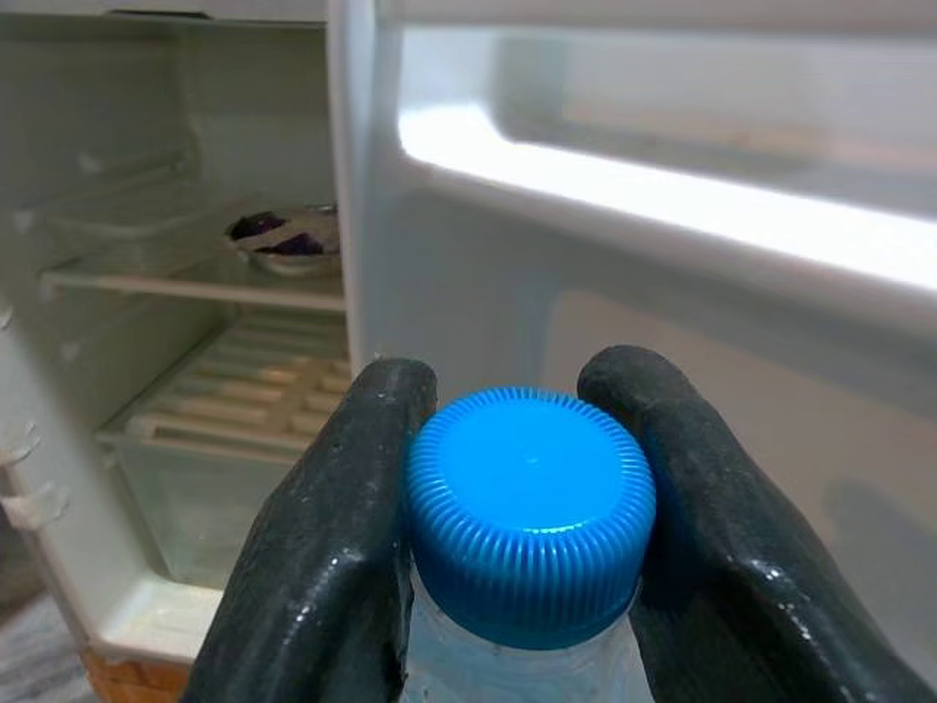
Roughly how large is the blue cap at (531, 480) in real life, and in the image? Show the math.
Actual size ≈ 3.2 cm
Edges: (531, 388), (531, 648)
Apparent size = 648 - 388 = 260 px
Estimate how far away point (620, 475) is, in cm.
6.8
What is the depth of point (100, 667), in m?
0.715
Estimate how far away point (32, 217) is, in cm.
51.4
